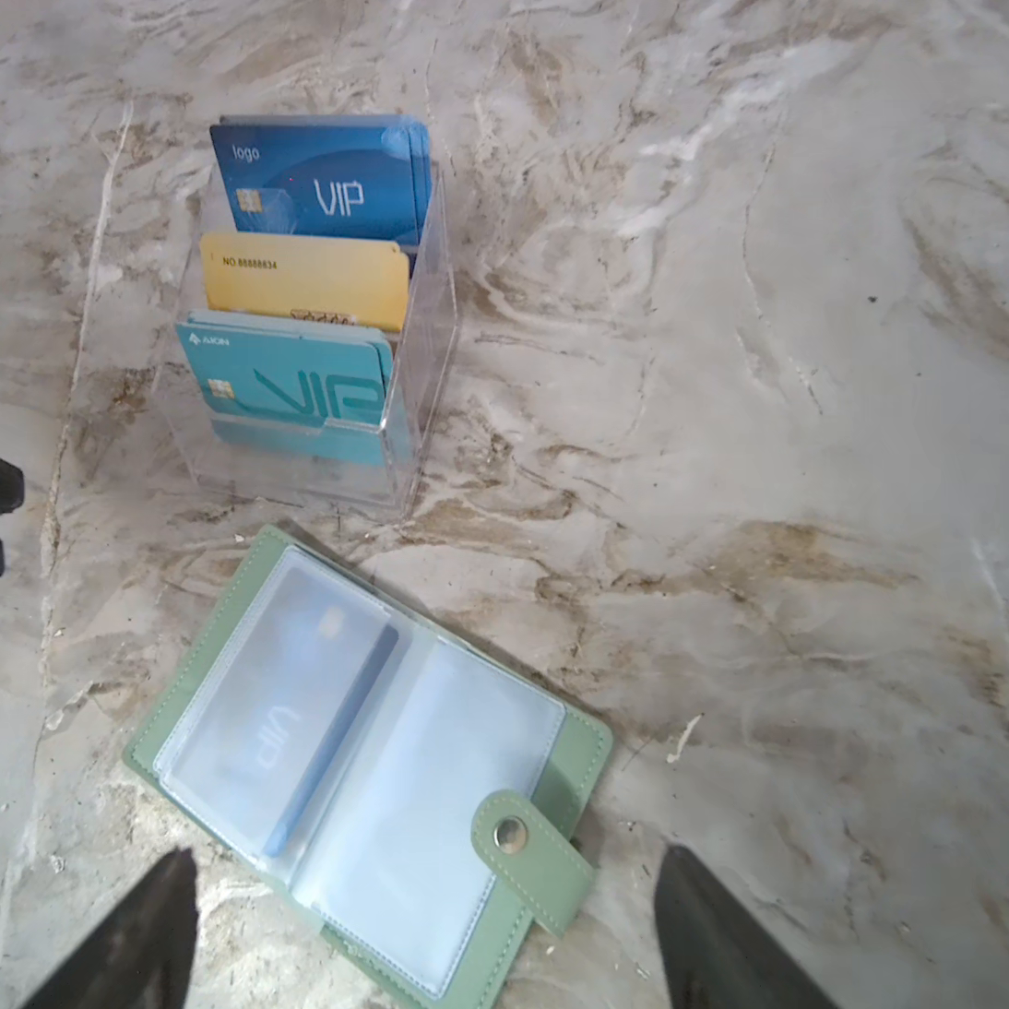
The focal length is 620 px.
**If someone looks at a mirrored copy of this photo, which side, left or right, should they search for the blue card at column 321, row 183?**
right

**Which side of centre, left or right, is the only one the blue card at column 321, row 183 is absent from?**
right

